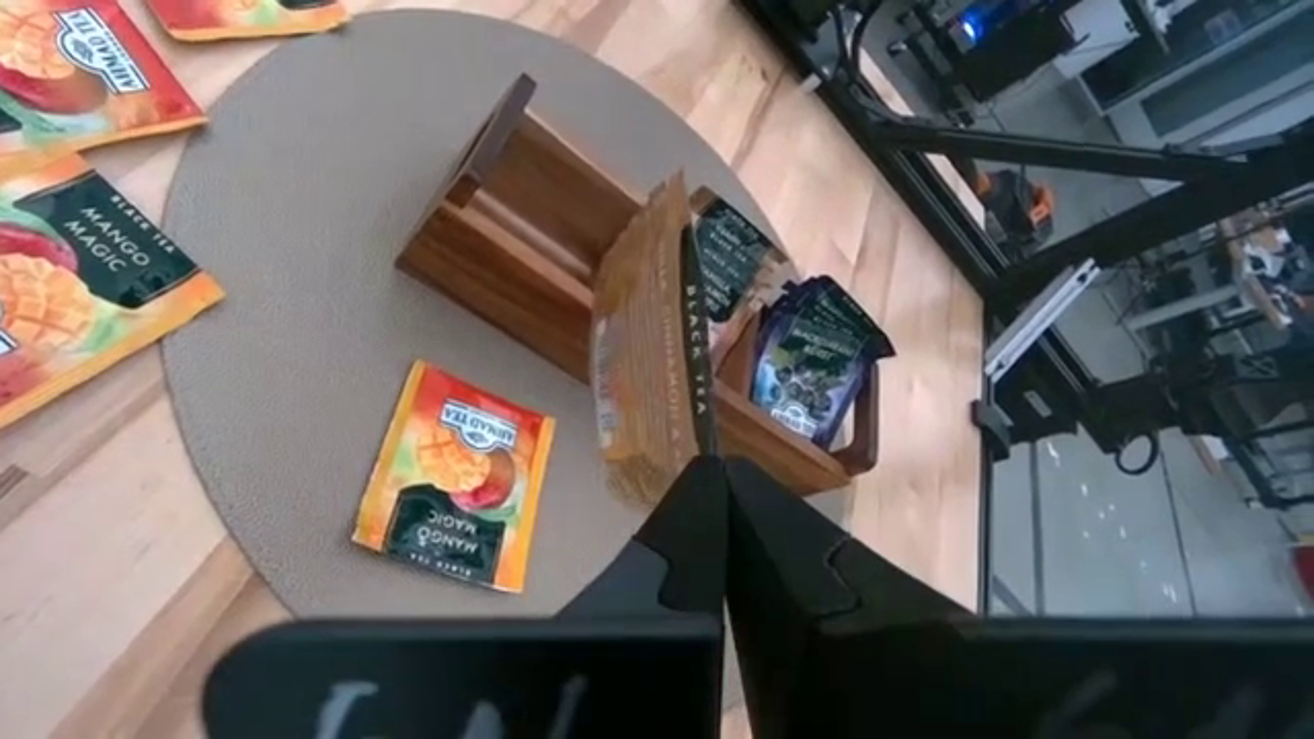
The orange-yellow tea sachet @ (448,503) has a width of 2.5 in.
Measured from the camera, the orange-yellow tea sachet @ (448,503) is 9.9 in away.
